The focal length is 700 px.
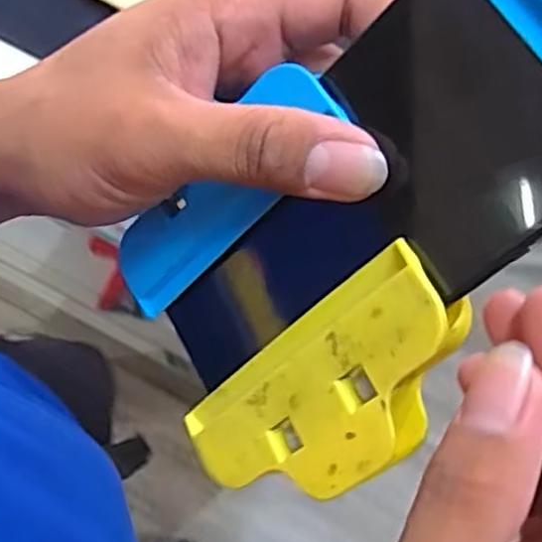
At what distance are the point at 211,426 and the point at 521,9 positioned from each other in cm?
14.9

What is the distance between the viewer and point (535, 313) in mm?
180

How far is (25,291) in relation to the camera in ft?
4.507

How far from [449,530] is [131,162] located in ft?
0.398

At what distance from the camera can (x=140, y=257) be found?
24.1cm

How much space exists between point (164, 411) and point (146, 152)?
118.2cm

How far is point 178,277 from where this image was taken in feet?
0.770

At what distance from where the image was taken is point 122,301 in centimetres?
109.2

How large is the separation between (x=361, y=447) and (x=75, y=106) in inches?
4.90

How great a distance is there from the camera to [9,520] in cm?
26.6

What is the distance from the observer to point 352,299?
195 millimetres

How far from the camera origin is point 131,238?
0.244 metres

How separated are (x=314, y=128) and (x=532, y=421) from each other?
0.298 feet

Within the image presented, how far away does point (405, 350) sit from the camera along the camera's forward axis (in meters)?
0.184

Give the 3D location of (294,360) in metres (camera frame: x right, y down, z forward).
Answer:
(0.007, 0.026, 0.207)

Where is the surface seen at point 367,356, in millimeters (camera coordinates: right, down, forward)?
(26, 23, 192)

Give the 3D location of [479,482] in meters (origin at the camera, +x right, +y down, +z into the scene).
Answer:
(0.045, 0.046, 0.155)
